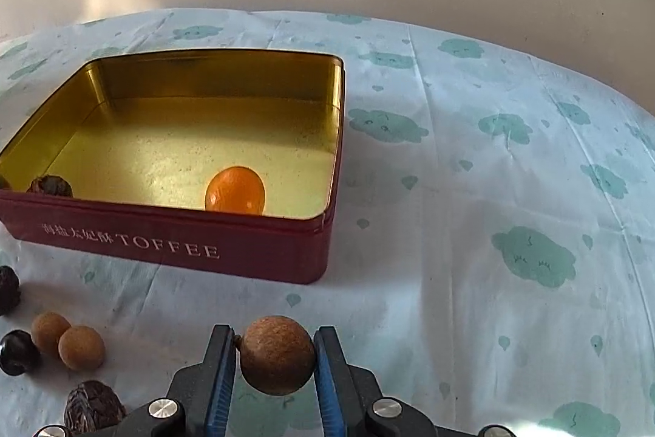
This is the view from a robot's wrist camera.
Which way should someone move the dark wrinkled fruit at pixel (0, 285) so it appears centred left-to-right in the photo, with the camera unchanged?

right

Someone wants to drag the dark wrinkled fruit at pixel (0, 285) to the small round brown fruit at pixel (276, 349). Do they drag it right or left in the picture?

right

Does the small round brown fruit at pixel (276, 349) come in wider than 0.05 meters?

nope

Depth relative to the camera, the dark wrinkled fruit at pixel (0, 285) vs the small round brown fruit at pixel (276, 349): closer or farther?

farther

